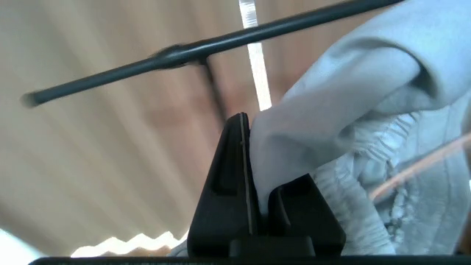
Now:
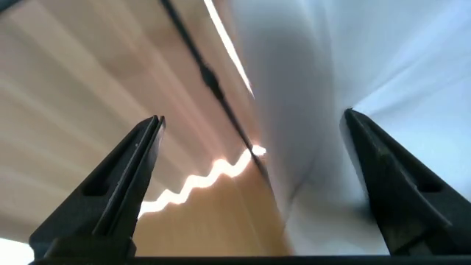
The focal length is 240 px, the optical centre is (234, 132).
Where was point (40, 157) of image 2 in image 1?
[61, 178]
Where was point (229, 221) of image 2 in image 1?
out of view
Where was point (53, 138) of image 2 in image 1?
[79, 165]
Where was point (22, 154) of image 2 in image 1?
[47, 170]
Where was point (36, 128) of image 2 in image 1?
[68, 153]
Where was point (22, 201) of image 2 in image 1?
[30, 208]
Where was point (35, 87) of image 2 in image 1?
[81, 122]
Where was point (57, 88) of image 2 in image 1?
[99, 127]
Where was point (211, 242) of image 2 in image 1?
out of view
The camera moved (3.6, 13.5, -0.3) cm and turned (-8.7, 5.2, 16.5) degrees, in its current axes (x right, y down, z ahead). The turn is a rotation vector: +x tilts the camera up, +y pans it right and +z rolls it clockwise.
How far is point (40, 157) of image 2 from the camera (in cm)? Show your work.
Same point in image 1: (61, 178)
Lens distortion: small
With the camera's turn undone = (61, 178) rotated by (8.7, -5.2, -16.5) degrees = (49, 195)
Shift in y = 195 - 157 = 38 px
Pixels from centre = 195 - 132 = 63 px
Depth = (focal length × move down - pixels from centre × move ahead) / shift = (240 × 13.5 - 63 × (-0.3)) / 38 = (3240 - (-18.9)) / 38 = 3258.9 / 38 = 85.8 cm
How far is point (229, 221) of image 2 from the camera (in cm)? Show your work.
Same point in image 1: out of view, so can't triangulate
Depth ≈ 112.7 cm
